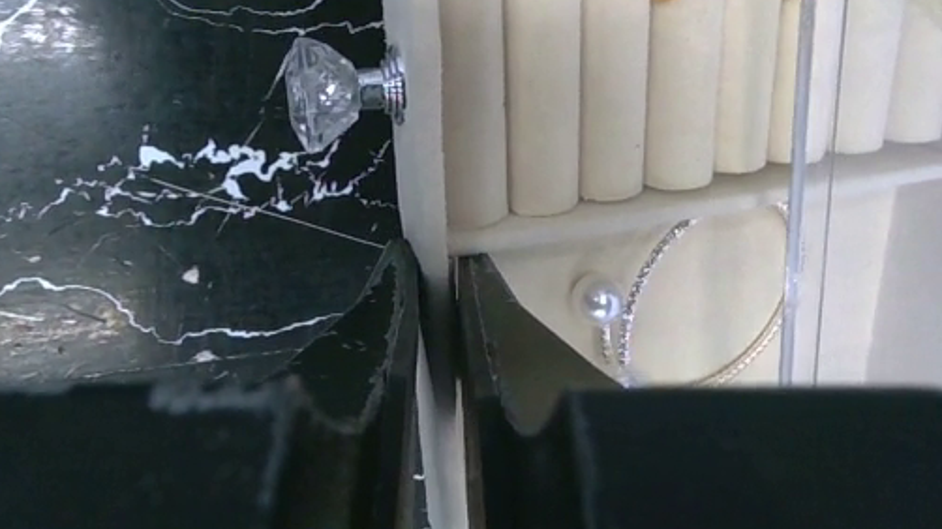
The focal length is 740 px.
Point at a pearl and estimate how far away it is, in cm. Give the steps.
Position in the image: (597, 297)
Edges: (578, 280), (616, 317)
Apparent size = sqrt((616 - 578)^2 + (317 - 280)^2) = 53 px
True size: about 1.6 cm
Depth = focal length * true size / apparent size = 740 * 1.6 / 53 = 22.3 cm
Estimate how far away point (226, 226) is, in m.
0.207
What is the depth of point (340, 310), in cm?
10.4
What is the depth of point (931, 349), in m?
0.239
